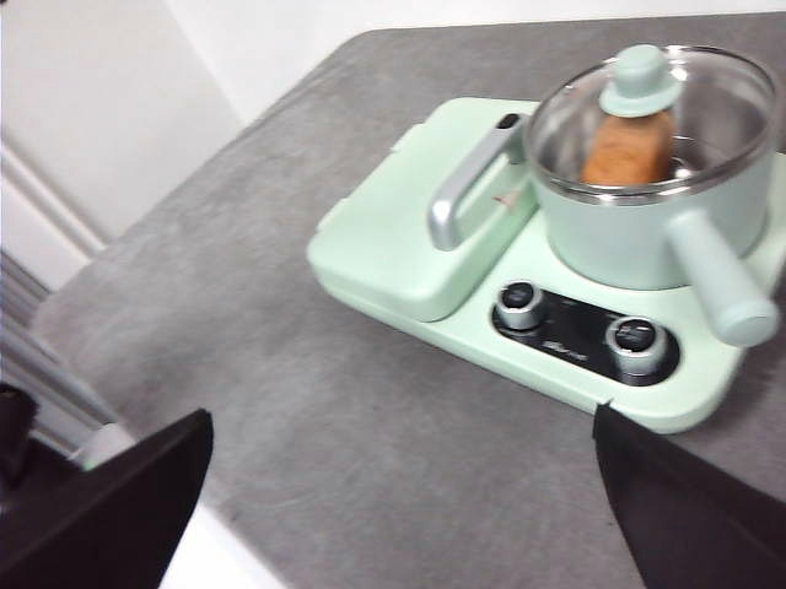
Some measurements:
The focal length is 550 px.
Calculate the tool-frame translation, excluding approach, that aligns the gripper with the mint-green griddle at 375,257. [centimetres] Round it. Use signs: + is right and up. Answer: (-2, -7)
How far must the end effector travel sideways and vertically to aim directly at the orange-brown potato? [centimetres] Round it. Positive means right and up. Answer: (15, 3)
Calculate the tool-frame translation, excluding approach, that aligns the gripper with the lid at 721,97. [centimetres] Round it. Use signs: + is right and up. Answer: (21, 6)
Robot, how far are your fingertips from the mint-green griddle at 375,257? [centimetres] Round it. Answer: 35
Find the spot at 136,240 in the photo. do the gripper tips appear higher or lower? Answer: lower
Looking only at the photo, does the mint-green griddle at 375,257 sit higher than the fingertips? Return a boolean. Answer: true
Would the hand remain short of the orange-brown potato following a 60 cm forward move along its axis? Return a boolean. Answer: false
